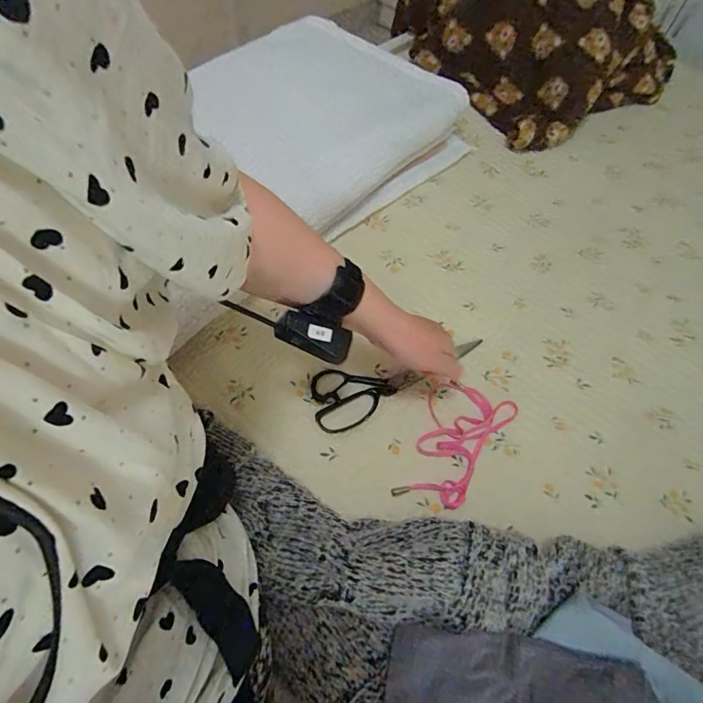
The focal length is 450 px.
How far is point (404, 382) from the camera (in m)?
0.559
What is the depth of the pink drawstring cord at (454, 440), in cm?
51.7
